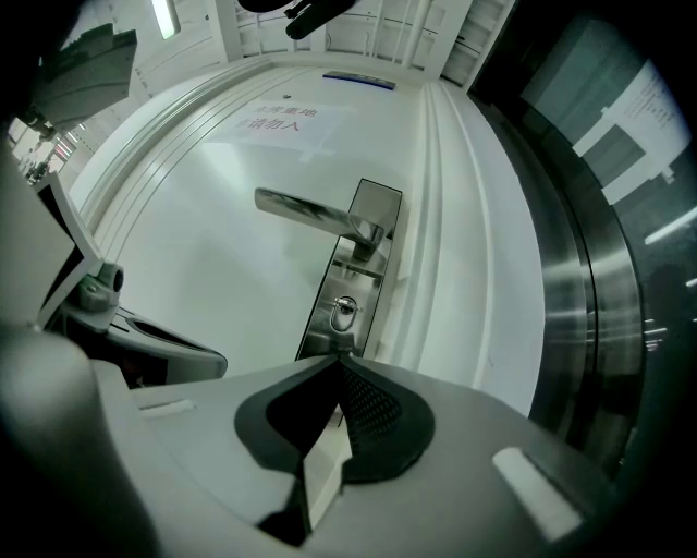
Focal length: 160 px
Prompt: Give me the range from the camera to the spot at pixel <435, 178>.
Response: 0.216 m.

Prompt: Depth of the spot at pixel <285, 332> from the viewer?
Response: 0.174 m.

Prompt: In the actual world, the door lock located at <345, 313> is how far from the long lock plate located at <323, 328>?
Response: 0.029 m.

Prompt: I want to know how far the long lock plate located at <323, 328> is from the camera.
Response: 0.169 m.

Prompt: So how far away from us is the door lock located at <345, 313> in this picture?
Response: 0.174 m.

